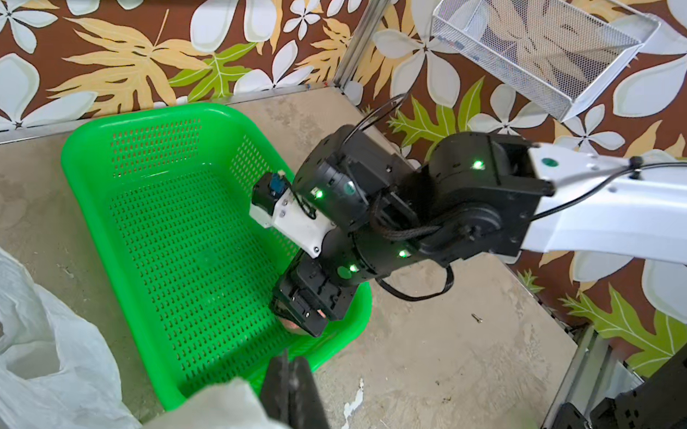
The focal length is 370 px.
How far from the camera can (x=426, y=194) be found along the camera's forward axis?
12.01 inches

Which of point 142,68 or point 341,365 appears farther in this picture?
point 142,68

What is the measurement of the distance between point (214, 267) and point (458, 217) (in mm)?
345

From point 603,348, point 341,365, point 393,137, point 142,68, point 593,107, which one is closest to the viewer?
point 341,365

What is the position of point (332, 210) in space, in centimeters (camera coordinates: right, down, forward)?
(-1.1, -0.4, 30.1)

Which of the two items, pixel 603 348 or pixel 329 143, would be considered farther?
pixel 603 348

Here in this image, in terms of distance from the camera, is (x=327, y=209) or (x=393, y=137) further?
(x=393, y=137)

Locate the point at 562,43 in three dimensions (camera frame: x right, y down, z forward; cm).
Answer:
(37.0, -27.8, 66.0)

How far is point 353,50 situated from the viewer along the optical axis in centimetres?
91.8

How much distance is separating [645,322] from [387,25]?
0.735 m

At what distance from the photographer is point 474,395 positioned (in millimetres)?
580

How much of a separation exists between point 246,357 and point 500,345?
0.425 meters

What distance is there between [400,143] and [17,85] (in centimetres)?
78.4

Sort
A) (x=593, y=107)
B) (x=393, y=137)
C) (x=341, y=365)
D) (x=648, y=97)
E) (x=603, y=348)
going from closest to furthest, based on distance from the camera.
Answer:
(x=341, y=365)
(x=648, y=97)
(x=593, y=107)
(x=603, y=348)
(x=393, y=137)

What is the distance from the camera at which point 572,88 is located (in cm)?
67.2

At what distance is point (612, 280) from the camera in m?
0.749

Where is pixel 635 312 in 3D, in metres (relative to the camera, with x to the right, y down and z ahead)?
(0.502, 0.154, 0.743)

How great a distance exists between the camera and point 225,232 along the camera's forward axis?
52.6 cm

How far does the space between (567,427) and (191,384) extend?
1.763 feet

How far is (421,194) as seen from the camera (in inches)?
12.25

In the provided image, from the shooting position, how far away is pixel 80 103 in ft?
1.711

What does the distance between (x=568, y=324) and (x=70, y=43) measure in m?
1.003

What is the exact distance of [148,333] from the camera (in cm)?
32.8
